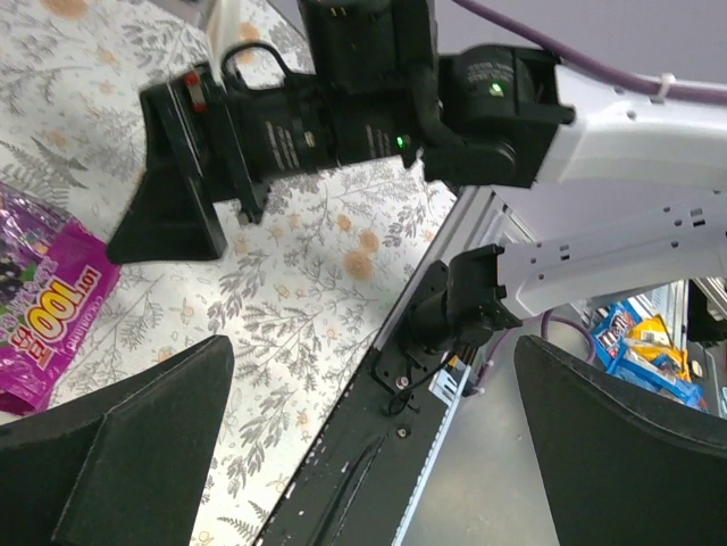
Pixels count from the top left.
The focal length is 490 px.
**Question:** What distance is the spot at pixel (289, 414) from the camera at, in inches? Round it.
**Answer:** 18

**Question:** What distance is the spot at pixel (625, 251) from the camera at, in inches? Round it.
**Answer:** 16

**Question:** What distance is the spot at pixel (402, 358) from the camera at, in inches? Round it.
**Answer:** 22

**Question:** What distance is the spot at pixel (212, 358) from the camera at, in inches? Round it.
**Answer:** 5

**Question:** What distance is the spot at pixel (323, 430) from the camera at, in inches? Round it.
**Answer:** 19

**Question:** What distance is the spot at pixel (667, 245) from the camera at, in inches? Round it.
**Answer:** 15

